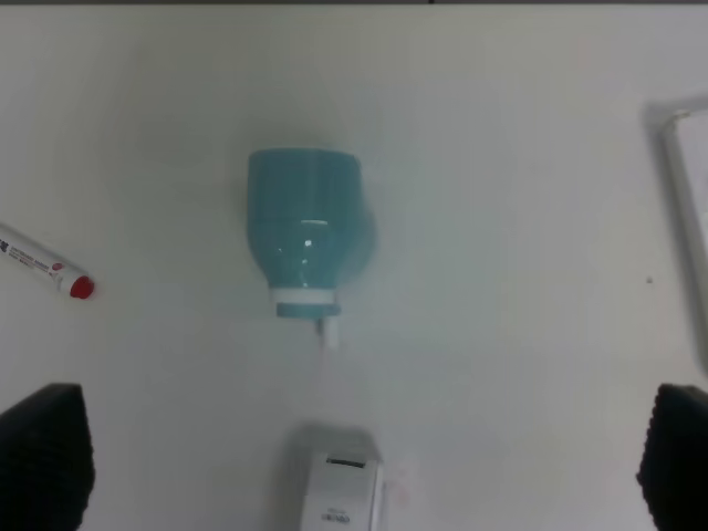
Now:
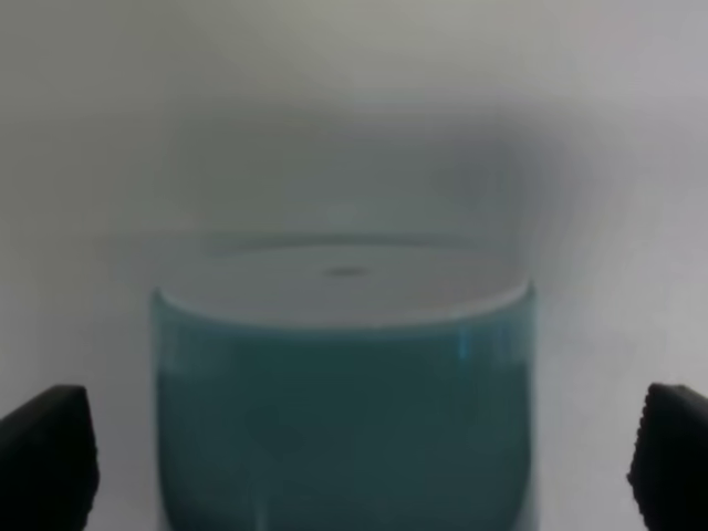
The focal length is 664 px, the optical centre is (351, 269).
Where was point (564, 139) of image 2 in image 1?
[397, 145]
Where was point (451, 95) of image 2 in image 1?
[357, 129]
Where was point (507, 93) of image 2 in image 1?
[377, 128]
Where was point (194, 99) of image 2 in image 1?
[260, 129]
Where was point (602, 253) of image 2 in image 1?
[411, 188]
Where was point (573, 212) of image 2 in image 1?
[401, 172]
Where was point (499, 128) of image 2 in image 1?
[374, 141]
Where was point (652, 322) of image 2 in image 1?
[430, 214]
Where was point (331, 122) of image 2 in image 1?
[312, 138]
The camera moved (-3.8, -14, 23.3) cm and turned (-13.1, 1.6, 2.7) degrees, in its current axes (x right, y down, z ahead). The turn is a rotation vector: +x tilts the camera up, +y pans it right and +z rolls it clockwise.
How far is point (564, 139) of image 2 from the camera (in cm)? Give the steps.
In image 1: (397, 145)
Lens distortion: small
Without the rotation = (397, 145) rotated by (13.1, -1.6, -2.7) degrees = (371, -24)
Disparity in x = 371 - 564 = -193 px
Pixels from centre = 371 - 351 = 20 px
Depth = (focal length * move right - pixels from centre * move ahead) / disparity = (664 * (-3.8) - 20 * 23.3) / (-193) = (-2523.2 - 466) / (-193) = -2989.2 / (-193) = 15.5 cm
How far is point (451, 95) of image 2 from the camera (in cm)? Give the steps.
In image 1: (357, 129)
Lens distortion: small
Without the rotation = (357, 129) rotated by (13.1, -1.6, -2.7) degrees = (327, -40)
Disparity in y = -40 - 95 = -135 px
Pixels from centre = -40 - 269 = -309 px
Depth = (focal length * move down - pixels from centre * move ahead) / disparity = (664 * (-14) - (-309) * 23.3) / (-135) = (-9296 - (-7199.7)) / (-135) = -2096.3 / (-135) = 15.5 cm
